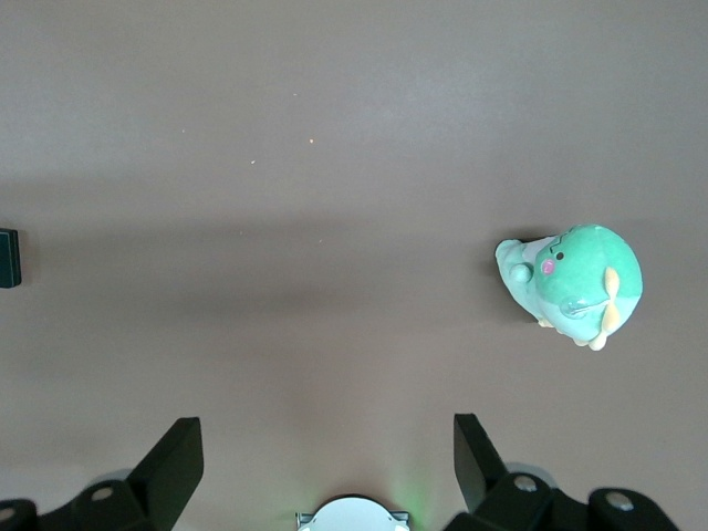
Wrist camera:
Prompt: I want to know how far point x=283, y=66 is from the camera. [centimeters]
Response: Roughly 53.5 cm from the viewpoint.

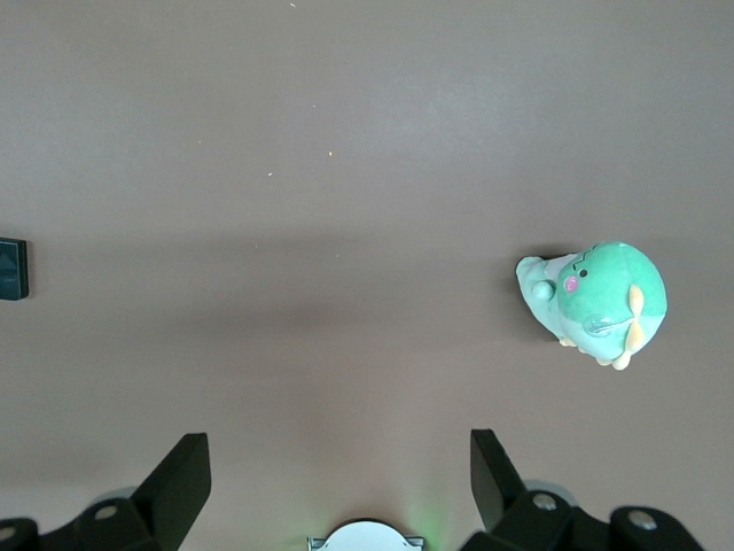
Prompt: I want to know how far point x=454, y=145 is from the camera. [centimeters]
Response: Roughly 56.3 cm from the viewpoint.

